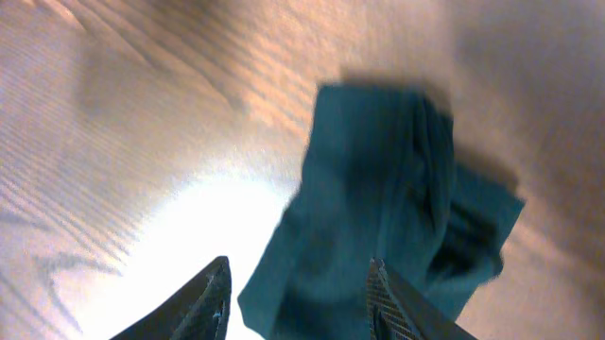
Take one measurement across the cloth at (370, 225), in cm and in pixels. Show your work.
Real span ≈ 17.2 cm
Edge pixels: (294, 196), (496, 275)
Span in the image = √((496 − 294)² + (275 − 196)²) = 217 px
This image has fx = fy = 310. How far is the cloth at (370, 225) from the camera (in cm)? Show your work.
Depth = focal length × real span ÷ span in the image = 310 × 17.2 ÷ 217 = 24.6 cm
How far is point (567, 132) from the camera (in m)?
0.255
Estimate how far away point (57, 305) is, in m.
0.286
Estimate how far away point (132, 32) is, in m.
0.291
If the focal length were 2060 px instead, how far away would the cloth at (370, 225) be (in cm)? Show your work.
Depth = focal length × real span ÷ span in the image = 2060 × 17.2 ÷ 217 = 163.3 cm
